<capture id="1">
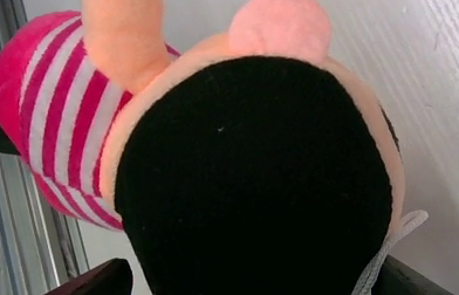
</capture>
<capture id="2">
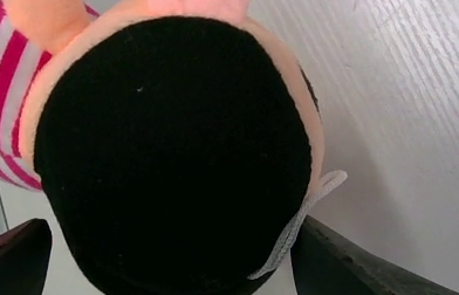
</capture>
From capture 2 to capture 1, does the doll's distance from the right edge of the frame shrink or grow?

shrink

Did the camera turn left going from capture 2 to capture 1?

yes

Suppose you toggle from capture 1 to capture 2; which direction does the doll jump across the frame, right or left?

left

